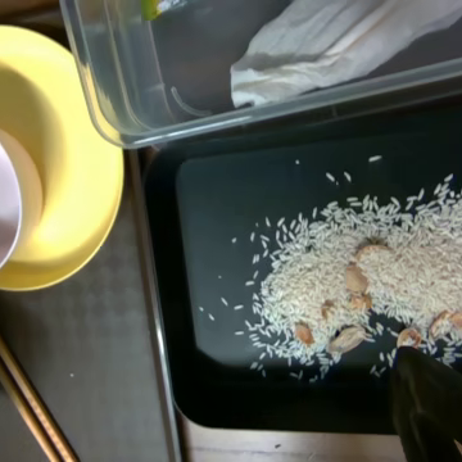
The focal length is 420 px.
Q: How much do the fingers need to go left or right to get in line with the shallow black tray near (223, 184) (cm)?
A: Right 2.9 centimeters
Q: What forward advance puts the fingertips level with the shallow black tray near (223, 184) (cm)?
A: About 19.7 centimeters
